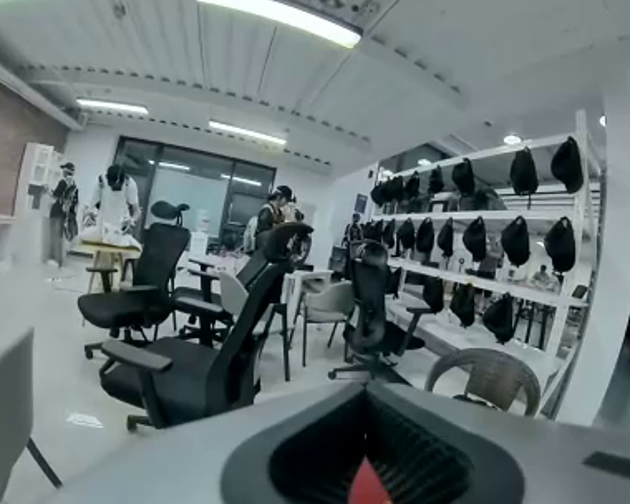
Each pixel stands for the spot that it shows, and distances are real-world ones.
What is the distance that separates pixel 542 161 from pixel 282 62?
2.60 meters

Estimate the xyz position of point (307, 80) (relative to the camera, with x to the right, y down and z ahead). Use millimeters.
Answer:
(-142, -1990, 2624)

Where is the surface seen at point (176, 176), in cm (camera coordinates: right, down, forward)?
(-268.7, -144.4, 457.3)

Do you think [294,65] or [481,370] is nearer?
[481,370]

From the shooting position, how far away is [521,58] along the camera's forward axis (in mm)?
1334

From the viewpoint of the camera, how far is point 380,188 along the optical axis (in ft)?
7.85

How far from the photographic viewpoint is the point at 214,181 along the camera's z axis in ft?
15.54

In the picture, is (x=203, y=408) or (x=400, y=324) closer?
(x=203, y=408)

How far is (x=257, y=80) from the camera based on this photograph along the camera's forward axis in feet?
9.12

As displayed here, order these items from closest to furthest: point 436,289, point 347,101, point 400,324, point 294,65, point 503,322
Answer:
point 503,322, point 436,289, point 400,324, point 294,65, point 347,101

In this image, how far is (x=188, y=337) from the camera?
206.0 cm

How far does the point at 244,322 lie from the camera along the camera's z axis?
0.76 metres

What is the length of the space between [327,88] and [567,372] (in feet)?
11.59

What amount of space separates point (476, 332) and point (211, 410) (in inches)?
65.66

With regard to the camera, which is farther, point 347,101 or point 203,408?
point 347,101

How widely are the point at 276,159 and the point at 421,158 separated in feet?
11.60

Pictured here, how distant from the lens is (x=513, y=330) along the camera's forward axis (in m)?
1.00

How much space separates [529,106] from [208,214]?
16.610 ft

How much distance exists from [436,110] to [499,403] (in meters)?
2.96

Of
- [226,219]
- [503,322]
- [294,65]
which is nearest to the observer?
[503,322]

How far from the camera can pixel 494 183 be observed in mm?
1696

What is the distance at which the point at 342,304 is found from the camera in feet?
6.66

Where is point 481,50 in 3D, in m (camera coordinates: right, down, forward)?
(1.290, -1.703, 1.459)
